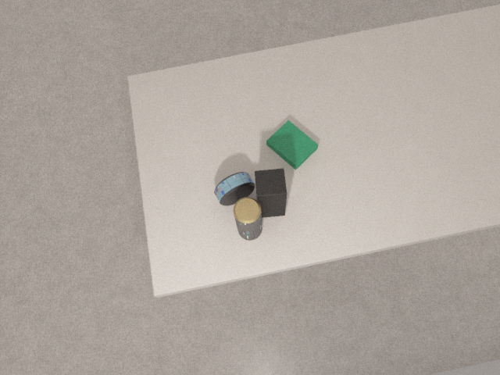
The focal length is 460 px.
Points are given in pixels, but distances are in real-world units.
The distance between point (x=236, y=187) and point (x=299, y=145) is 19.4 cm.
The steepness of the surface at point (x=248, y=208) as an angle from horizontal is 0 deg.
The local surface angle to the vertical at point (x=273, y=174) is 90 deg.
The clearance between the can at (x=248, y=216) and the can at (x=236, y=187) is 3.9 cm.
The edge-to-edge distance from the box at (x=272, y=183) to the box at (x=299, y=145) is 6.3 cm.
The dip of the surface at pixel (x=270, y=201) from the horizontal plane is 90 deg.
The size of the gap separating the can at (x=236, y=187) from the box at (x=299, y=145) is 9.4 cm.
